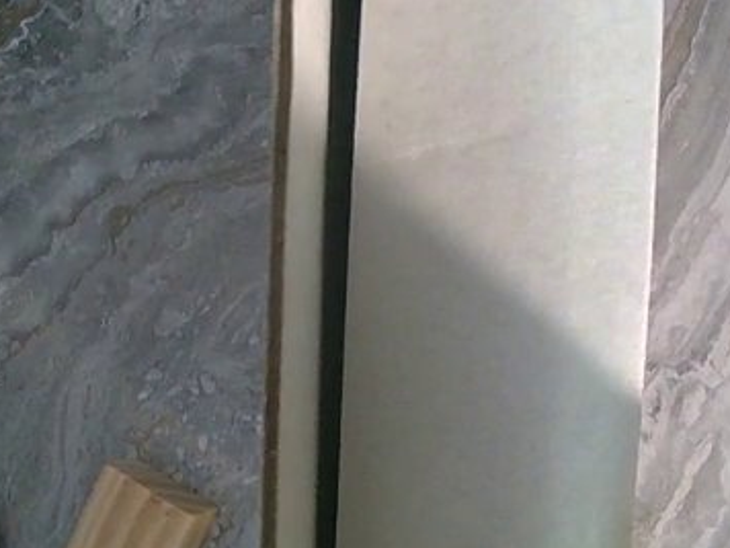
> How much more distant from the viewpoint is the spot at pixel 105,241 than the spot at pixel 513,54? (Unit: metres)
The gap is 0.170 metres.
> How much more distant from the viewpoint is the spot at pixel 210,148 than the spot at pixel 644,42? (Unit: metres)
The gap is 0.162 metres.
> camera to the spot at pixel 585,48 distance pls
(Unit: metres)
Looks like 0.072 metres.
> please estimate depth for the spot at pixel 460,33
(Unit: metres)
About 0.072 metres.
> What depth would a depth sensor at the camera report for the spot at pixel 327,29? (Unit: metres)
0.070 metres from the camera.
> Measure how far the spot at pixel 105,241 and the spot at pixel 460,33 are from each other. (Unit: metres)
I get 0.190 metres.
